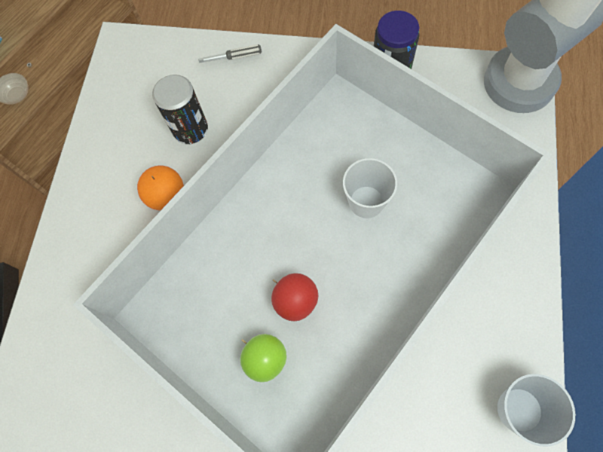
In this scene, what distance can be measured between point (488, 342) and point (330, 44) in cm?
54.3

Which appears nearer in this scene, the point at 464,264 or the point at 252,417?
the point at 464,264

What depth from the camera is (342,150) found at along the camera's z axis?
92.1 cm

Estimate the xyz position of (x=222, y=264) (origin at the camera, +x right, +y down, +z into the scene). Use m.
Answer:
(-0.129, 0.063, 0.861)

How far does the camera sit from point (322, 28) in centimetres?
217.4

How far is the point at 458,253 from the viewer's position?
84.8 cm

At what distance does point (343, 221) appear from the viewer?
876mm

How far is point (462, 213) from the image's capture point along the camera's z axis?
0.87 m

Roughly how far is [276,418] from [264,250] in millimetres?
262

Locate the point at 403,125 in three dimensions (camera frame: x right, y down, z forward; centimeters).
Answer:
(18.2, -17.9, 93.2)

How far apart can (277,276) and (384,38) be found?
42.7 cm

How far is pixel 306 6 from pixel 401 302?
68.84 inches

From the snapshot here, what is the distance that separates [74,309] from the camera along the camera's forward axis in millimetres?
850

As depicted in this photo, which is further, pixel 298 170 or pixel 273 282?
pixel 298 170

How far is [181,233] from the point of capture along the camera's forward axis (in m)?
0.85

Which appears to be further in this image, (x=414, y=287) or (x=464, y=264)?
(x=414, y=287)

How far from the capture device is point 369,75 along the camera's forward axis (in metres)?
0.91
